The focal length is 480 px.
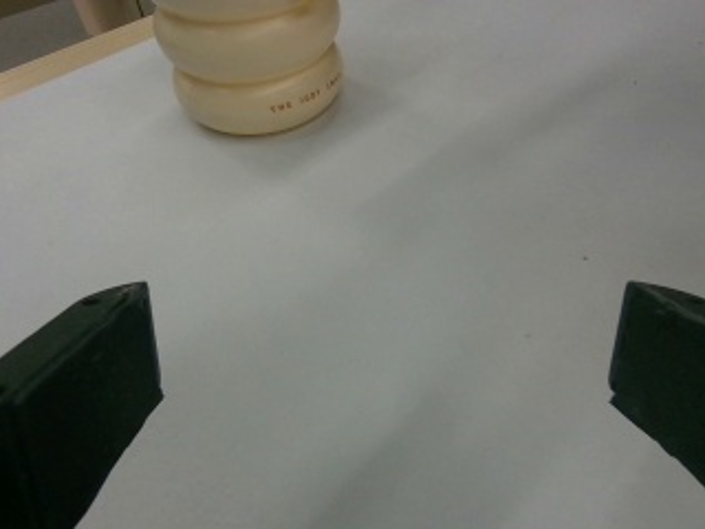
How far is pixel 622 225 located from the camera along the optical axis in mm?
229

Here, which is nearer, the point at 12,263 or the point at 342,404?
the point at 342,404

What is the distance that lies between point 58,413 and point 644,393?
9.5cm

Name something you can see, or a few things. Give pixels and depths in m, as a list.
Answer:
- cup (254, 67): 0.244 m

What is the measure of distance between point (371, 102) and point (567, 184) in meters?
0.128

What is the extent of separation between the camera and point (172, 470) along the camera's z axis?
0.164 meters

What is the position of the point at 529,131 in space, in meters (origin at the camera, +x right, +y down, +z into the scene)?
(0.103, -0.078, 0.279)

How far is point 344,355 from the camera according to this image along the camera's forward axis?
0.190 m

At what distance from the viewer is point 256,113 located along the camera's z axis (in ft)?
0.861

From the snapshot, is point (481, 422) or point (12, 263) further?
point (12, 263)

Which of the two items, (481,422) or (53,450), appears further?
(481,422)

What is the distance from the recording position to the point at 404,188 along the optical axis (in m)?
0.251

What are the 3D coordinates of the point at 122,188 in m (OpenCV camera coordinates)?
(-0.126, -0.042, 0.258)

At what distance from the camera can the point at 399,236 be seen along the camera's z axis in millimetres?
229

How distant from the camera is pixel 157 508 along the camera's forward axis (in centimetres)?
15.6

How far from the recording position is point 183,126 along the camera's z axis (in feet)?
0.962

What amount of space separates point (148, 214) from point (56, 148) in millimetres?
94

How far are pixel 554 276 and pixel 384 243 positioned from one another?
77 mm
